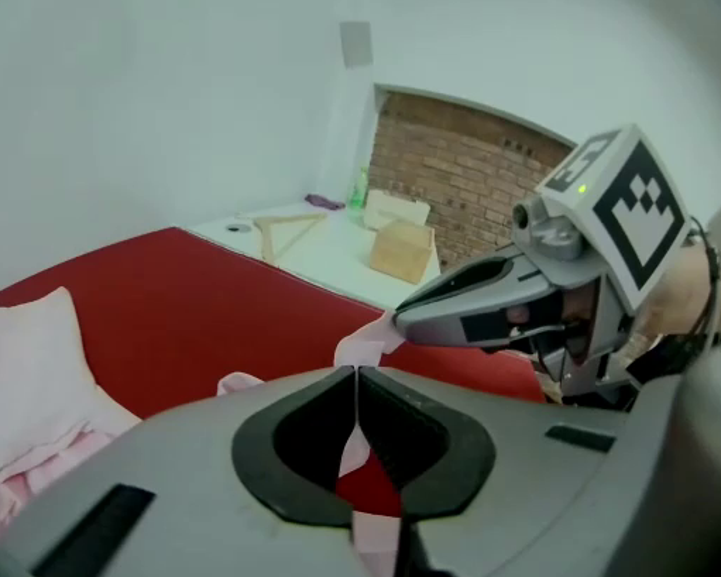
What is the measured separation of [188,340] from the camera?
191 millimetres

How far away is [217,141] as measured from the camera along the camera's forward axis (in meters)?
0.411

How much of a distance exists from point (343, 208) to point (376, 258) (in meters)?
0.580

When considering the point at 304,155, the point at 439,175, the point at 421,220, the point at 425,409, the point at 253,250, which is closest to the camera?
the point at 425,409

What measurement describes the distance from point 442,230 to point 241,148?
41.74 inches

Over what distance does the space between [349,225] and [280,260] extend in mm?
373

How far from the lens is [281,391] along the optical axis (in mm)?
80

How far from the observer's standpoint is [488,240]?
1.101m

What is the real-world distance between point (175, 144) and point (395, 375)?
59.7cm

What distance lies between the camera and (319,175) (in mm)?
946

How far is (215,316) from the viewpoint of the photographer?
231 millimetres

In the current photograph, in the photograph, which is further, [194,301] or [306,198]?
[306,198]

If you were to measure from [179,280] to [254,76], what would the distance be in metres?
0.608

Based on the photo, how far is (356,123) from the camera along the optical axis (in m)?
0.846

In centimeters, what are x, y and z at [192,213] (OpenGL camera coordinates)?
(-43.2, 18.3, -43.7)

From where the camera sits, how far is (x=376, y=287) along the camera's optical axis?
391 millimetres

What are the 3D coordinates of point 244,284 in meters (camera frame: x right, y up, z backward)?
(-0.175, 0.004, -0.299)

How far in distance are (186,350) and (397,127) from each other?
50.86 inches

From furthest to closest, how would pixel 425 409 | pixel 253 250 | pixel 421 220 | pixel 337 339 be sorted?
pixel 421 220
pixel 253 250
pixel 337 339
pixel 425 409

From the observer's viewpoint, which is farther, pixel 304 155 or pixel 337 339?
pixel 304 155

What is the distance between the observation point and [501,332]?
0.364 ft

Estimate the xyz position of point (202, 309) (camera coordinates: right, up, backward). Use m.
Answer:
(-0.199, -0.031, -0.233)
